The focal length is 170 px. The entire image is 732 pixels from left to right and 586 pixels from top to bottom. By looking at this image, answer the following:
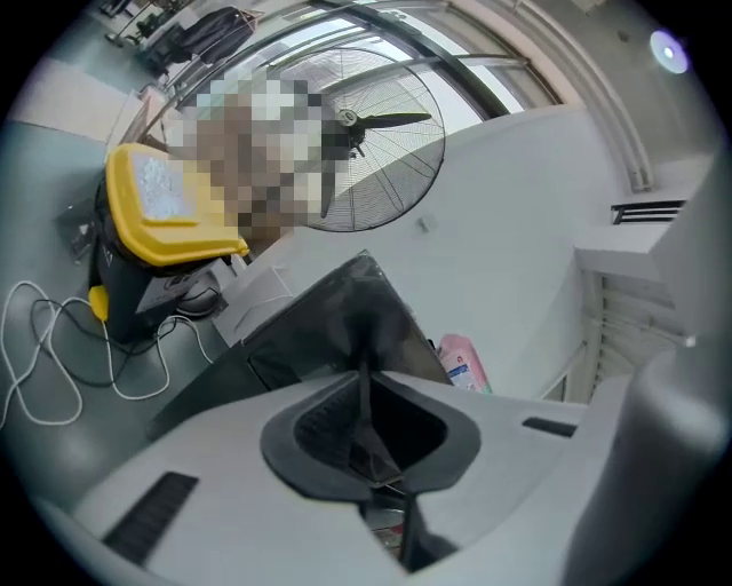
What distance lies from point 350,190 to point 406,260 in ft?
1.469

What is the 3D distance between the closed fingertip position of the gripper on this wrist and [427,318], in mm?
900

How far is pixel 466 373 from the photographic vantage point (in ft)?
1.154

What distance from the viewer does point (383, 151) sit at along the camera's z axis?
1.866 ft

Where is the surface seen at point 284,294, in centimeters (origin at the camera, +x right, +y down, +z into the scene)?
(-33.8, 1.6, 68.2)

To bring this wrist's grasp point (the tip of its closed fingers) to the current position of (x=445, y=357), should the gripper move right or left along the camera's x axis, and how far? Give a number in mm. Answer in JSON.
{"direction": "right", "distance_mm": 208}

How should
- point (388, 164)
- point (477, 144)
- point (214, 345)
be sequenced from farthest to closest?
point (477, 144) → point (214, 345) → point (388, 164)

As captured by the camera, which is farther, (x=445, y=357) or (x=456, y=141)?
(x=456, y=141)

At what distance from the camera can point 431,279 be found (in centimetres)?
89.9

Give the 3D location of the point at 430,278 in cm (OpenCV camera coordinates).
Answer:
(35.4, -6.6, 89.8)

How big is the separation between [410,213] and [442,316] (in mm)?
596

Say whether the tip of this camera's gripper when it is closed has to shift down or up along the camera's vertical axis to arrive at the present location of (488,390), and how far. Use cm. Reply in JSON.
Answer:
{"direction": "down", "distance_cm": 17.7}

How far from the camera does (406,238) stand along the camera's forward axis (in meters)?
0.860

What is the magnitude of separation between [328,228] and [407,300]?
0.559 m

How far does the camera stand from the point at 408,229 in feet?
2.793

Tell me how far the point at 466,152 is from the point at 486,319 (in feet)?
3.371

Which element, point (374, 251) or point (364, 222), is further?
point (374, 251)

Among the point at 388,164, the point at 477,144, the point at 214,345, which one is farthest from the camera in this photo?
the point at 477,144

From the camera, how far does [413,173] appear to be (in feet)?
1.945

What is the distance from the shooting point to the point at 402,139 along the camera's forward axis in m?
0.543

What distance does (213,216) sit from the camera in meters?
0.385

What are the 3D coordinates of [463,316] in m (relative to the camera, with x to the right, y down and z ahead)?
(0.587, 0.152, 0.941)

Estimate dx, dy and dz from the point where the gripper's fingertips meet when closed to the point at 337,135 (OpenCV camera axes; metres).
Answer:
(-0.101, -0.583, 0.357)

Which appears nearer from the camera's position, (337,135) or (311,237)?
(337,135)

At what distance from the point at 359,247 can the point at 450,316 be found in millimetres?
643

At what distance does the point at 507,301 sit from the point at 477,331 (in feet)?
0.930

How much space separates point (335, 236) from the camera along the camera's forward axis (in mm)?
849
